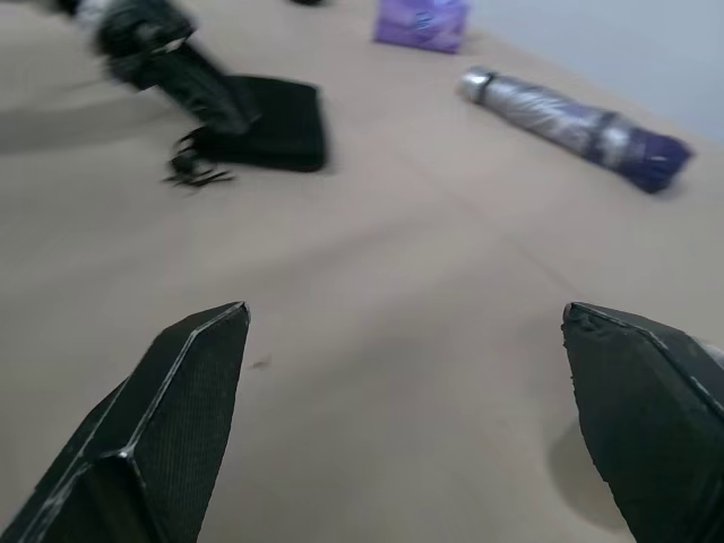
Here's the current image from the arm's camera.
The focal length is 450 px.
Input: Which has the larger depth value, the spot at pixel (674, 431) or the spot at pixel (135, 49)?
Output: the spot at pixel (135, 49)
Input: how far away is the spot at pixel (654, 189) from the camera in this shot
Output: 39.1 centimetres
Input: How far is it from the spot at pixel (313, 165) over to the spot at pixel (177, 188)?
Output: 9.9 centimetres
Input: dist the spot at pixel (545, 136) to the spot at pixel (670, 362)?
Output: 41.6 centimetres
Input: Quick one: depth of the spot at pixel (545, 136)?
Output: 43.3 centimetres
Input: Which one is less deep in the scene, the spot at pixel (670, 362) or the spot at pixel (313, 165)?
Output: the spot at pixel (670, 362)
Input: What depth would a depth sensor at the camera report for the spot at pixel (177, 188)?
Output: 30.1 centimetres
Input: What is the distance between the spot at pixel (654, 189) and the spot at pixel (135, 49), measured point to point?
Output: 42.6 centimetres
